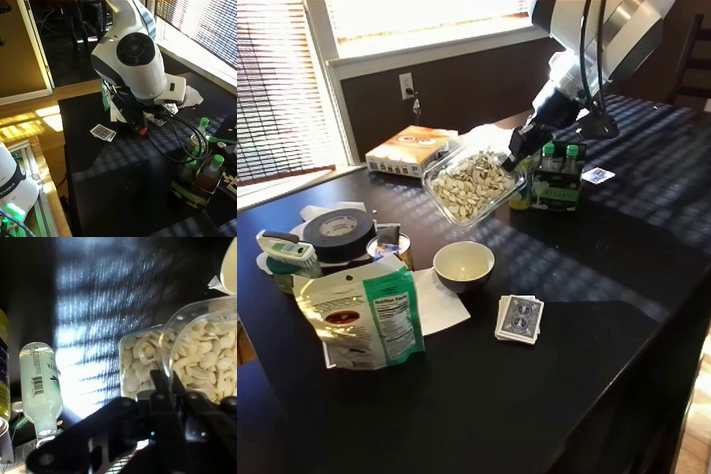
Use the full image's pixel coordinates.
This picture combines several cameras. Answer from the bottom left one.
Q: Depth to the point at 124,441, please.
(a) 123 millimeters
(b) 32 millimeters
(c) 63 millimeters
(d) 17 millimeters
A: a
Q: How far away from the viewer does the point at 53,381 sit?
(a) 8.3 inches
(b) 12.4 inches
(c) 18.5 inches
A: b
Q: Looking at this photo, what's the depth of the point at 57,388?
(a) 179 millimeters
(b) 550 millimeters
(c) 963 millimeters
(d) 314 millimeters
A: d
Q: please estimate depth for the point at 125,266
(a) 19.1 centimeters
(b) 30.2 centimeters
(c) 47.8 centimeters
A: b
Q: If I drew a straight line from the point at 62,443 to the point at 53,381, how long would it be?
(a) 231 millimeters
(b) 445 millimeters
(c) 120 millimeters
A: a
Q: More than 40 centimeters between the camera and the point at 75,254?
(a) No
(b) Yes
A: a
